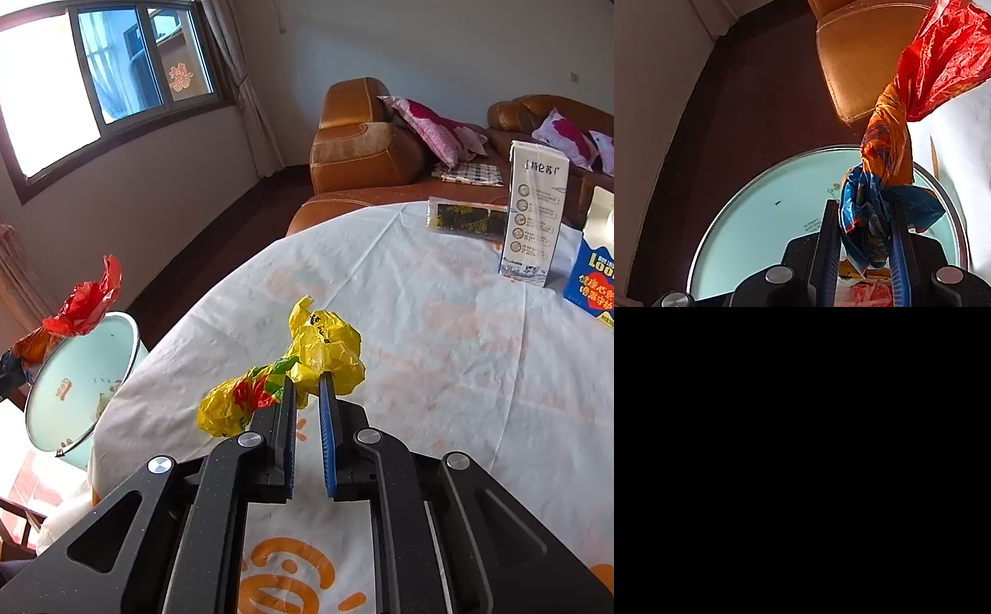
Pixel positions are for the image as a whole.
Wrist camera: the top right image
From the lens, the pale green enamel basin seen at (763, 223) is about 0.33 m away.
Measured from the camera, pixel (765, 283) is 0.08 m away.
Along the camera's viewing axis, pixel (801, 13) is 2.44 m out.
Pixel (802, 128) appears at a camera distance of 1.46 m.
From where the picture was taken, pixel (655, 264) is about 1.21 m away.
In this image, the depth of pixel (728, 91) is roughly 2.05 m.
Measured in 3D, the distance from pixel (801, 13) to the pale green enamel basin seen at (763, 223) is 2.39 m.
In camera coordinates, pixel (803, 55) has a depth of 1.93 m.
